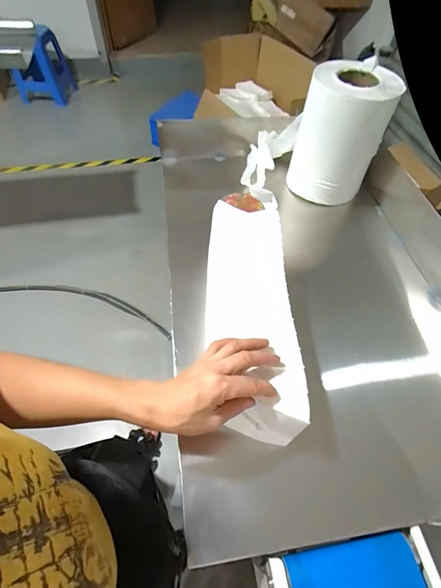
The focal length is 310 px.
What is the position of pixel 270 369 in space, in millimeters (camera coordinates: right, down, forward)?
(60, 91, 376)

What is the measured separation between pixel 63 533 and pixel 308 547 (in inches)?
12.46

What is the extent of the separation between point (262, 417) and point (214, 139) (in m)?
0.676

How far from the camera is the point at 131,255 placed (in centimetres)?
189.4

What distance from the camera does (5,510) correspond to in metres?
0.189

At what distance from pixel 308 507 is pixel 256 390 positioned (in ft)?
0.671

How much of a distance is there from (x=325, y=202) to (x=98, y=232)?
58.94 inches

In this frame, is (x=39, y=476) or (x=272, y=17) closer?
(x=39, y=476)

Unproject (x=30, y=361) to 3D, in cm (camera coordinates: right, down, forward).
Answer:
(-21.1, 7.5, 34.5)

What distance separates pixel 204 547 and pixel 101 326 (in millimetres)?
1274

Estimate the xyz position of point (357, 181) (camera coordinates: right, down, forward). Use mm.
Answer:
(301, -247, 683)

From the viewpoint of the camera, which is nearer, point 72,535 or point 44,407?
point 72,535

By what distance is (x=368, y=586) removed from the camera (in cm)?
35.9

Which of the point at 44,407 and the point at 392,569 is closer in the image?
the point at 44,407

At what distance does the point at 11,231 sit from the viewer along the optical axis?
5.785 ft

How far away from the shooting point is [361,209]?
30.14 inches

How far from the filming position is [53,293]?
1.592 meters

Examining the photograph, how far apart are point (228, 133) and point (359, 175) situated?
0.331m

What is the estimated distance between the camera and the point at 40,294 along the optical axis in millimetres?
1584

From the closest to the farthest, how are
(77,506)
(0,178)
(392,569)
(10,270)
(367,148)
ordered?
(77,506), (392,569), (367,148), (10,270), (0,178)

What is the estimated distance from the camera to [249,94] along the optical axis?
1968mm

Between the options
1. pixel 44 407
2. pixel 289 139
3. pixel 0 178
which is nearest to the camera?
pixel 44 407

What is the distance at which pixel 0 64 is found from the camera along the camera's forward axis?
3.351 feet
